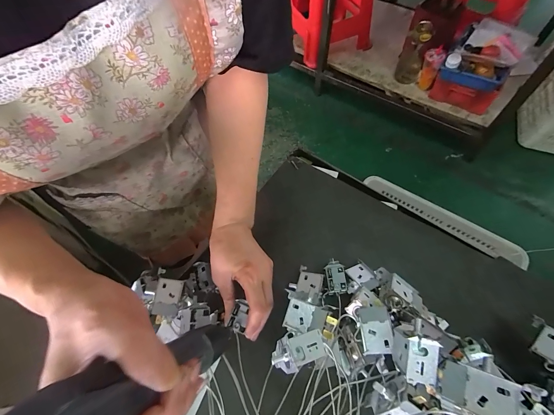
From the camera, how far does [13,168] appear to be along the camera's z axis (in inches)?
7.47

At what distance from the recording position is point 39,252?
0.23m

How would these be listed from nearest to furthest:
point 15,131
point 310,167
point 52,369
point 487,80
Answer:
point 52,369, point 15,131, point 310,167, point 487,80

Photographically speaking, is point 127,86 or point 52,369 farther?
point 127,86

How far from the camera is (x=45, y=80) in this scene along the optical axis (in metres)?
0.17

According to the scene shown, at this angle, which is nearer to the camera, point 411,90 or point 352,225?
point 352,225

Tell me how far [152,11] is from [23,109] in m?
0.11

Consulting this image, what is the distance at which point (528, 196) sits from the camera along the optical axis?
1211 mm

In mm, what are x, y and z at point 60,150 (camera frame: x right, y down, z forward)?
(-161, -43, 200)

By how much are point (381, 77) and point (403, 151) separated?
387mm

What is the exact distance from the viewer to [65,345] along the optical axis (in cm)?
15.9

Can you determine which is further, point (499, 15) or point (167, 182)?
point (499, 15)

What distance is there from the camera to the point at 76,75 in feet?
0.58

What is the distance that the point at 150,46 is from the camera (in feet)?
0.64

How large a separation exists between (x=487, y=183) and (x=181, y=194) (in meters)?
1.36

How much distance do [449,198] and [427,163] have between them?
19.2 centimetres

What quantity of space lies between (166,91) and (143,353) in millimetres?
200

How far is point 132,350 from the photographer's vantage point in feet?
0.48

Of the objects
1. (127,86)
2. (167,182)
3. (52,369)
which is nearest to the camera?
(52,369)

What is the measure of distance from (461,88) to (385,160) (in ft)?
1.36

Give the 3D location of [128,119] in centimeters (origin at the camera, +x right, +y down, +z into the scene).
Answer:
(-12.6, -7.4, 22.8)

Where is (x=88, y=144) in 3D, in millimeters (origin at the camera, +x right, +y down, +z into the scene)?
(-149, -50, 213)

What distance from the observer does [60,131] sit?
0.20 meters
